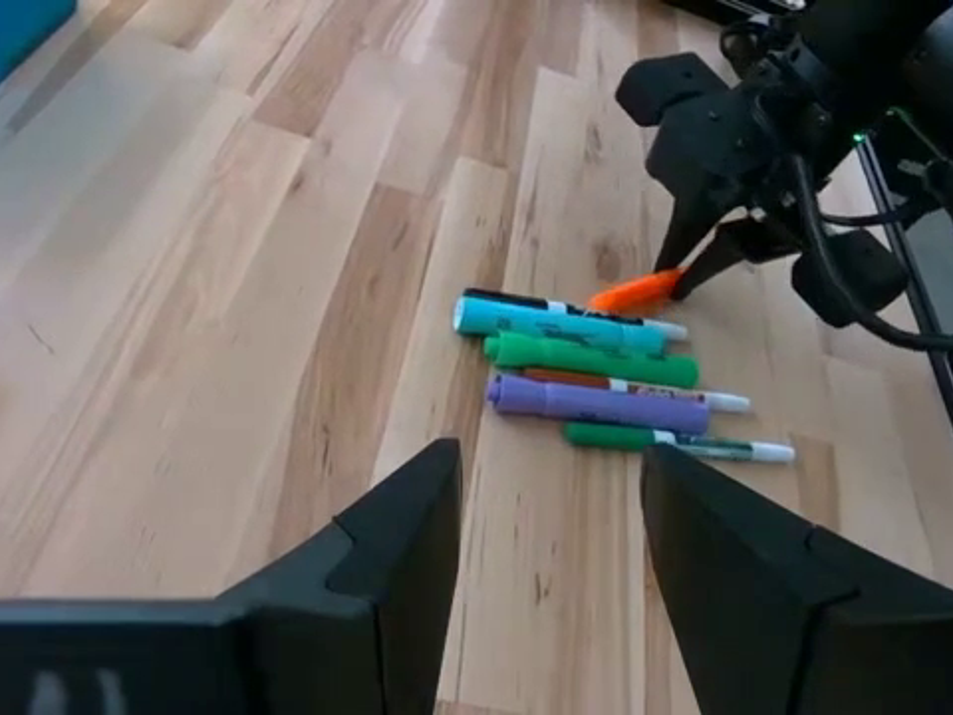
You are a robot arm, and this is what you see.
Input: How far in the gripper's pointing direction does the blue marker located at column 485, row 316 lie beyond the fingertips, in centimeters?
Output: Approx. 23.1cm.
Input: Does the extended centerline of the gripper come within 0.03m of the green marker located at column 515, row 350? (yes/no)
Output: no
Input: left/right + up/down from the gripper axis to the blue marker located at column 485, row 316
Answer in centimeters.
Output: Move 2.1cm left and 3.7cm down.
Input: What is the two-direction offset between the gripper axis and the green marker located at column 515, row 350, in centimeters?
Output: The gripper should go 0.5cm left and 5.2cm down.
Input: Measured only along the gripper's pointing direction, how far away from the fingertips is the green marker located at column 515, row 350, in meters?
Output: 0.220m ahead.
